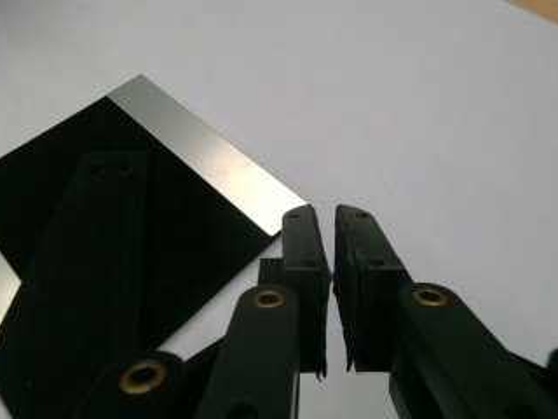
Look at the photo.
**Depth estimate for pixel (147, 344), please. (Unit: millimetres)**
It's 173 millimetres away.

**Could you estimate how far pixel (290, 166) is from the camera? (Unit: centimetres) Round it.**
I'd say 23 centimetres.

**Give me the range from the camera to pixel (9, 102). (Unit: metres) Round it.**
It's roughly 0.26 metres from the lens.

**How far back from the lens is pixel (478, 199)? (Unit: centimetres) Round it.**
Close to 21 centimetres.

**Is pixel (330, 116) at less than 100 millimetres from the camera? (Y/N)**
N

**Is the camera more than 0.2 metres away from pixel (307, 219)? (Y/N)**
N

